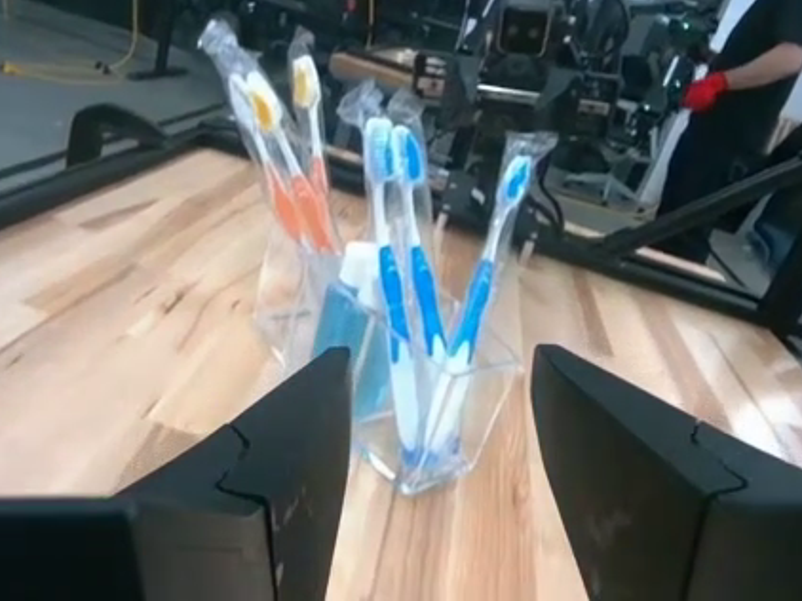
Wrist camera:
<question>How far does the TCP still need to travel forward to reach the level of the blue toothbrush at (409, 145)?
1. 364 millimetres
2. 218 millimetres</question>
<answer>2</answer>
